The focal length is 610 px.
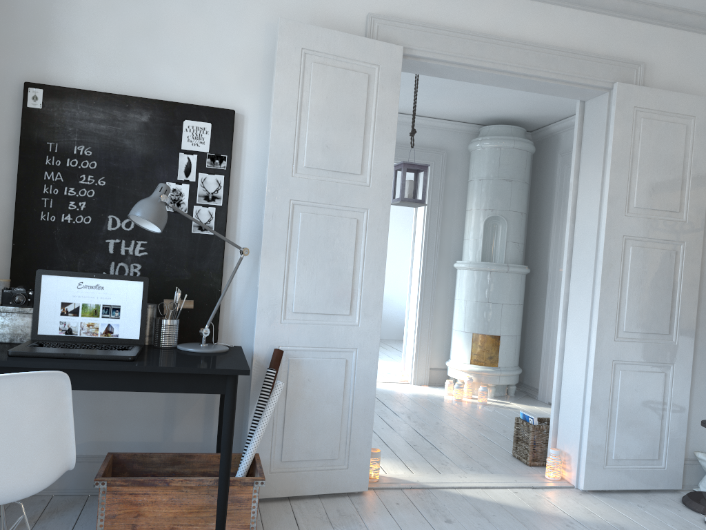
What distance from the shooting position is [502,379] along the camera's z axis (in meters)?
6.06

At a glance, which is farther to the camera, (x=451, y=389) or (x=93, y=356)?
(x=451, y=389)

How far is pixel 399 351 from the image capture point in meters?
9.12

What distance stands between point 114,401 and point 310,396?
95cm

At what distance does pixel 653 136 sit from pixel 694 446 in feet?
6.21

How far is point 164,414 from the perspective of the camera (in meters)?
3.03

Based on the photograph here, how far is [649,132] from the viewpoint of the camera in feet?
11.5

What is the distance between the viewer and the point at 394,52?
10.4 ft

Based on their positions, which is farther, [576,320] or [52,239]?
[576,320]

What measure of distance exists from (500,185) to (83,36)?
422 centimetres

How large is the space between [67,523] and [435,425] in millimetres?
2888

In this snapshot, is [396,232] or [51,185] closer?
[51,185]

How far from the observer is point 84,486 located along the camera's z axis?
2.93 metres

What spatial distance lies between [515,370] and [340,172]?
3.78 m

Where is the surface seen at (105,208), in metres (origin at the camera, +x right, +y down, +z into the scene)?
(-1.17, -0.32, 2.88)

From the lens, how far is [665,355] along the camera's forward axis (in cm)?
359

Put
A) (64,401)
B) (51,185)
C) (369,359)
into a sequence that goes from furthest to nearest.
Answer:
1. (369,359)
2. (51,185)
3. (64,401)

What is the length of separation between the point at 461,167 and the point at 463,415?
2724 millimetres

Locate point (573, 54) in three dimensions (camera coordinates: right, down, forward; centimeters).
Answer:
(124, -125, 344)

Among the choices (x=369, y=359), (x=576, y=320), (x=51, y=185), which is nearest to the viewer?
(x=51, y=185)

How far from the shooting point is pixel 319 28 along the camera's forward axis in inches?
118

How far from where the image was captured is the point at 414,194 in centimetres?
472

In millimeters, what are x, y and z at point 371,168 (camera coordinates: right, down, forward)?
(97, -555, 3139)
